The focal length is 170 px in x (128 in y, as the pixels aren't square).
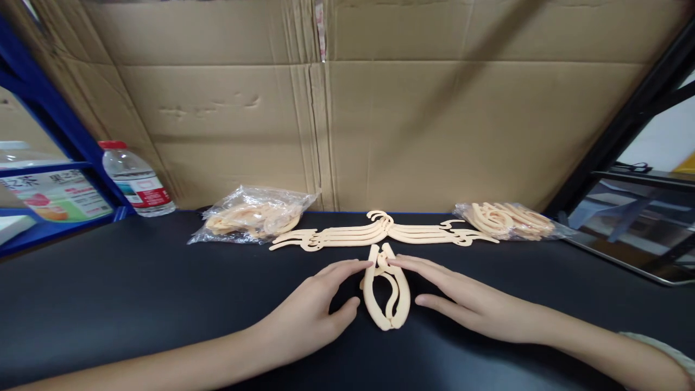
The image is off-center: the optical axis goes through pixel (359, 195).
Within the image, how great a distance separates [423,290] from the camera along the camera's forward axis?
0.219 metres

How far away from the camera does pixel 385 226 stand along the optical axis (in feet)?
1.266

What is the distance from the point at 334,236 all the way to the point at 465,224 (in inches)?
12.55

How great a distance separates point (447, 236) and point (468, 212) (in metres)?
0.167

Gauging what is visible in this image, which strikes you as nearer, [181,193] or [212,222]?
[212,222]

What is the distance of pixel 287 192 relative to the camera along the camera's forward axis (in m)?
0.437

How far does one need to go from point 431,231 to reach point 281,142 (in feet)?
1.430

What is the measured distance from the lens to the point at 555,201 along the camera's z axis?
484 mm

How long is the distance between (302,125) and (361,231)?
1.109 ft

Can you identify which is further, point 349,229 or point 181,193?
point 181,193

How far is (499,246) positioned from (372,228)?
25.7cm

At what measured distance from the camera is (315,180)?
45.0 cm

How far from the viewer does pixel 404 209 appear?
1.592ft

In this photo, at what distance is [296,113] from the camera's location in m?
0.378

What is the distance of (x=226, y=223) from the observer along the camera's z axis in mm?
332

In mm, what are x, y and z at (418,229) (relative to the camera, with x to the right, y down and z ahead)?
(130, 100, 381)

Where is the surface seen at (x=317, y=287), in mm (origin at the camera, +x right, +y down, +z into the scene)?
(-44, 126, 179)

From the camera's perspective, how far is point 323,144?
0.398 metres

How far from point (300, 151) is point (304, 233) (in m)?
0.255

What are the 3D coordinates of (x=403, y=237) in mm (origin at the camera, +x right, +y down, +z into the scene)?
(90, 115, 353)
